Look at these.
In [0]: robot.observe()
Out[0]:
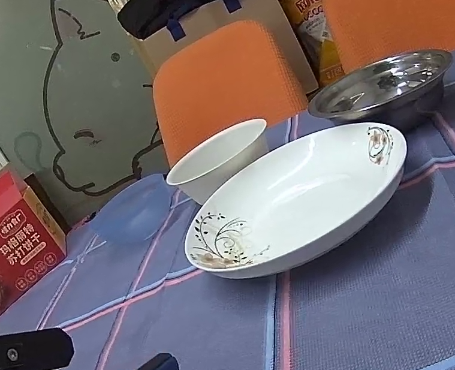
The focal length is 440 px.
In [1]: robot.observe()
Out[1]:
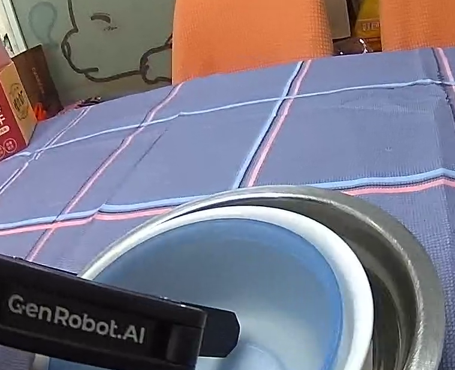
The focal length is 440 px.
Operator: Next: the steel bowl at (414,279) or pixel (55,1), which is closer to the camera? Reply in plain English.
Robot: Looks like the steel bowl at (414,279).
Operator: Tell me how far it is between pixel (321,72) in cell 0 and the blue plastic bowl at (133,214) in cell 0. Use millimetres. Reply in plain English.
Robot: Somewhere around 932 mm.
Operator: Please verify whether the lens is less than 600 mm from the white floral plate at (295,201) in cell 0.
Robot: yes
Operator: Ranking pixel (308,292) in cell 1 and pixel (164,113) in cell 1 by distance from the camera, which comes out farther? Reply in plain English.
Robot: It would be pixel (164,113) in cell 1.
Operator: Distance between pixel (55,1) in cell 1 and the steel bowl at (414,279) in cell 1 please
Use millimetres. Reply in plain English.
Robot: Looks like 1806 mm.
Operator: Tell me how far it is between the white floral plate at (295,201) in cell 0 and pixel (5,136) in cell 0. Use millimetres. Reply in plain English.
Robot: About 1756 mm apart.
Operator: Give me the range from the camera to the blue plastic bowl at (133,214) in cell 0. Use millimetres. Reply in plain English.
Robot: Somewhere near 476 mm.
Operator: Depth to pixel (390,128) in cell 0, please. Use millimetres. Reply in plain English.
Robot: Maybe 316 mm.
